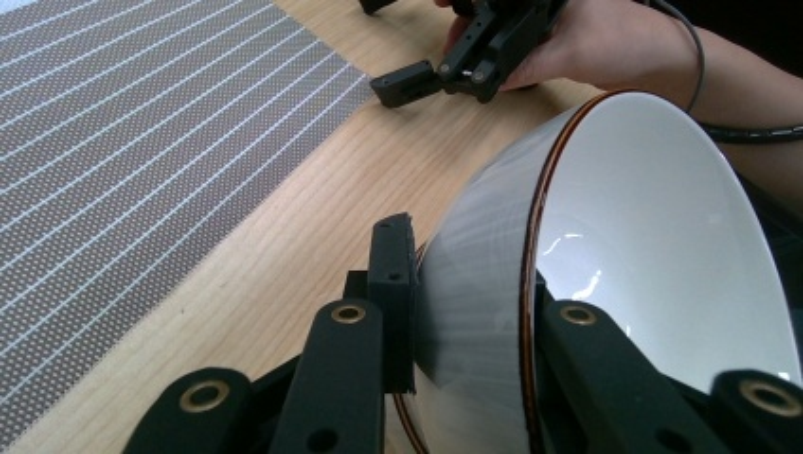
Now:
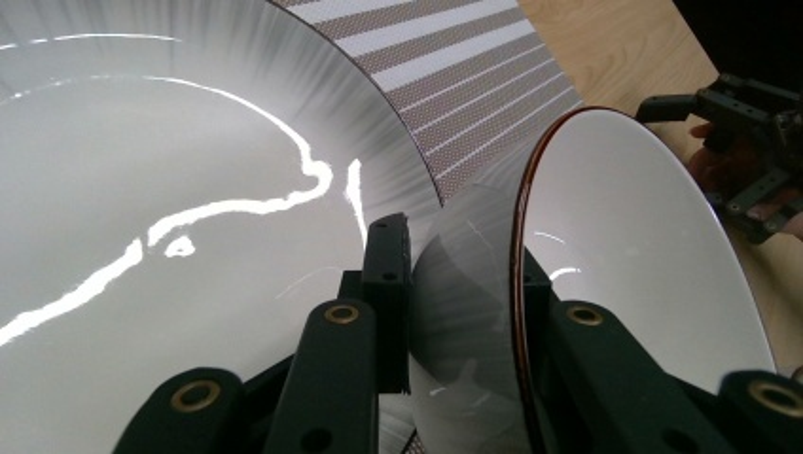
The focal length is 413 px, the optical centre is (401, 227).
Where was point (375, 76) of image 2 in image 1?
out of view
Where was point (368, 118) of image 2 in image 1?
out of view
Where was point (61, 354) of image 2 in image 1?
out of view
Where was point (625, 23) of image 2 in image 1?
out of view
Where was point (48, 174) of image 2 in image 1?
out of view
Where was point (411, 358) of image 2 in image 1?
moved
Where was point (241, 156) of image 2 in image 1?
out of view
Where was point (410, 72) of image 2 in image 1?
out of view
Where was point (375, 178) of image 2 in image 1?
out of view
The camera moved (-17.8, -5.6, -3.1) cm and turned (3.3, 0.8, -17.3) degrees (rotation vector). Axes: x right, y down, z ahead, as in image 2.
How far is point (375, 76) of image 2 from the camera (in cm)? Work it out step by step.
Match in image 1: out of view, so can't triangulate
Depth by eye ≈ 20.7 cm
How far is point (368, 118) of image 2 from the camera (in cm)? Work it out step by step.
Match in image 1: out of view, so can't triangulate
Depth by eye ≈ 16.5 cm
